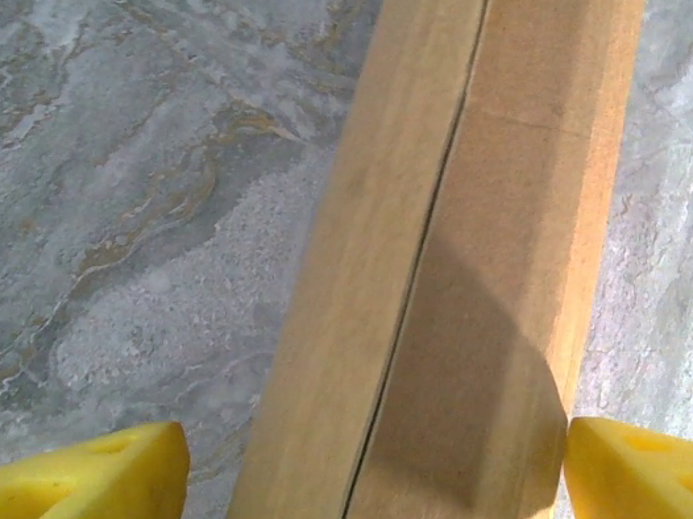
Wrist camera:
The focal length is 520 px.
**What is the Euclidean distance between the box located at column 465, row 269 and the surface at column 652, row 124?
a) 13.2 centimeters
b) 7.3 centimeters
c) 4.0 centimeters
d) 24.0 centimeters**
d) 24.0 centimeters

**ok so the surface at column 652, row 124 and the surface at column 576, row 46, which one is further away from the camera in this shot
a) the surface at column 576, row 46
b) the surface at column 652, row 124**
b) the surface at column 652, row 124

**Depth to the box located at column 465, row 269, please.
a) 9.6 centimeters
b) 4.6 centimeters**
a) 9.6 centimeters

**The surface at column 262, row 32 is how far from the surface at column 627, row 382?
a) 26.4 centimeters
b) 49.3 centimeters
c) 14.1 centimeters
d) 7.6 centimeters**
a) 26.4 centimeters

